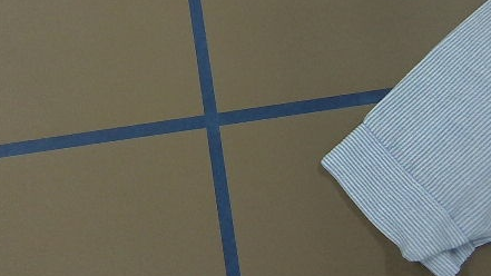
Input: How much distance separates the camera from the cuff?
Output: It's roughly 14.5 inches from the lens.
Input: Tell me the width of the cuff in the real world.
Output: It measures about 1.7 inches.
